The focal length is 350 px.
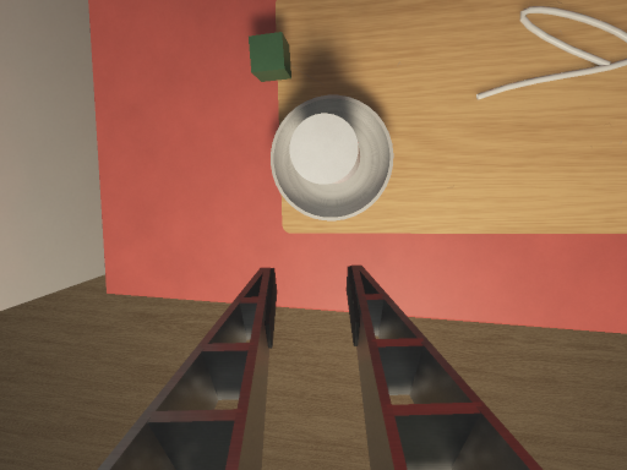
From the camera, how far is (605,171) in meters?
0.305

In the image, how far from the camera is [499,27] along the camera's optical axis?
0.988 feet

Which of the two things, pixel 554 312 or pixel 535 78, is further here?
pixel 554 312

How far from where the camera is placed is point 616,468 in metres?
1.254

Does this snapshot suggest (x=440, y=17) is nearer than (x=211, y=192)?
Yes

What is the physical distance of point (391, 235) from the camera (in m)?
0.341

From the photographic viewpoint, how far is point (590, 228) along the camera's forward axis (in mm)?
313

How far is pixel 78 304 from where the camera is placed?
58.30 inches

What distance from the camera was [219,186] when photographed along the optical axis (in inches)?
14.12

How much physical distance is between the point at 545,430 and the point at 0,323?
7.369 ft

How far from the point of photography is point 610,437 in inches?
48.90

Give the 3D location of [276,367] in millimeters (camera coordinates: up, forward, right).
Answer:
(-522, 1391, -147)

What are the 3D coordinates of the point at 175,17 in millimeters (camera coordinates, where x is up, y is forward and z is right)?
(209, 341, -133)

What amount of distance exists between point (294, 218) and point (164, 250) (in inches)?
5.75

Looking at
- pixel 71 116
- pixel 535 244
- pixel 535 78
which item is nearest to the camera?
pixel 535 78

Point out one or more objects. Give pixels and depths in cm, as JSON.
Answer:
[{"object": "bowl", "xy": [349, 191], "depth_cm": 33.4}, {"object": "cube", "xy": [270, 56], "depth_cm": 30.3}, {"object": "cylinder", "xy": [325, 149], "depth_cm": 24.7}]

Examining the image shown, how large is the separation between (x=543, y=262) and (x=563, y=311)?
1.99 inches

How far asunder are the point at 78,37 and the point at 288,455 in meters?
1.530
